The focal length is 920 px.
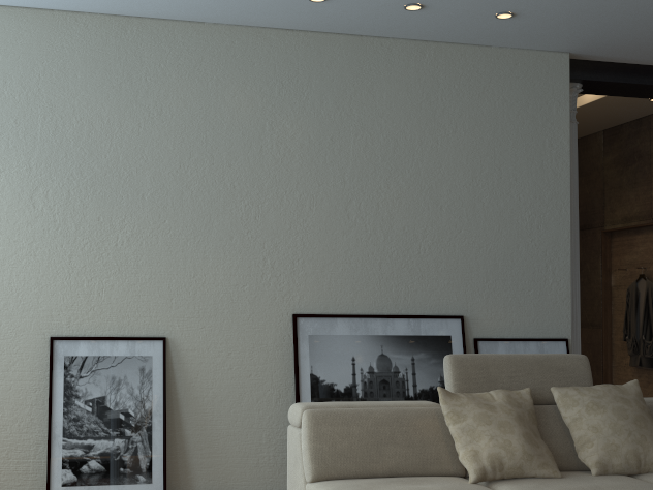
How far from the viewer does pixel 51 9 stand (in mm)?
5595

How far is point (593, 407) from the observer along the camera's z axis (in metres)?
4.52

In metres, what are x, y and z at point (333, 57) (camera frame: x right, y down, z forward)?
(0.04, -1.24, 6.09)

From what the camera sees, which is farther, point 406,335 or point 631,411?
point 406,335

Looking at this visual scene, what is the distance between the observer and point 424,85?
6.26 metres

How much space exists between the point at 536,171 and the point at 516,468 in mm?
2785

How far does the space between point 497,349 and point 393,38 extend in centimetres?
221

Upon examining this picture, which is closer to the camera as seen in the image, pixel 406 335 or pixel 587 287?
pixel 406 335

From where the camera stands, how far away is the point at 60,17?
5.61 m

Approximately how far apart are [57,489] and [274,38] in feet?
10.2

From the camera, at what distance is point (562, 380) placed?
4.72m

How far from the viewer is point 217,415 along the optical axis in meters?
5.71

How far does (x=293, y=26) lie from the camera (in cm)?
596

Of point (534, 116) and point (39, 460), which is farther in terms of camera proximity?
point (534, 116)

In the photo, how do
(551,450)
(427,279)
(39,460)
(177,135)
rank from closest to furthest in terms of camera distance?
(551,450) < (39,460) < (177,135) < (427,279)

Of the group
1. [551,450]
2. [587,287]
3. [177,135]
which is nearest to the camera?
[551,450]

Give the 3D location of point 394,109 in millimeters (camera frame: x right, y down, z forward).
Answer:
(450, -909, 6190)

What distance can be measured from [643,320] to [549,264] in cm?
263

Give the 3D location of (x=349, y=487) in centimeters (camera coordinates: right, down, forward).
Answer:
(10, 105, 396)

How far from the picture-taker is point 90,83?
563 cm

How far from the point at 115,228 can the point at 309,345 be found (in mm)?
1431

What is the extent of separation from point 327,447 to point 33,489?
2.17 meters

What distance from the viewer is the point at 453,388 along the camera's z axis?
456 centimetres
